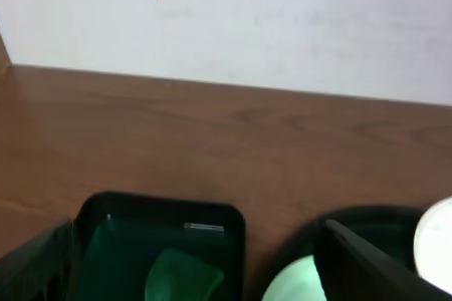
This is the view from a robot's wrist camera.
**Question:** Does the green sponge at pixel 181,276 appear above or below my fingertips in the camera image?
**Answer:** below

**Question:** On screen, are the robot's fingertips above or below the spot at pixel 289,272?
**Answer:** above

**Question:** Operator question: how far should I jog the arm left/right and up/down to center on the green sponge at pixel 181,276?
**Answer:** 1.6 centimetres to the left, 20.1 centimetres down

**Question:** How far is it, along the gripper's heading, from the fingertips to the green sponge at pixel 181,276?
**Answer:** 14.5 centimetres

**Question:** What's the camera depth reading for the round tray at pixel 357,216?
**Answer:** 39.3 centimetres

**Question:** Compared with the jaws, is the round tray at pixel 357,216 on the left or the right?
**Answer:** right

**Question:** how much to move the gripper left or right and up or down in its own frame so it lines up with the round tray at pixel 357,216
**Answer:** 19.2 centimetres to the right, 20.5 centimetres down

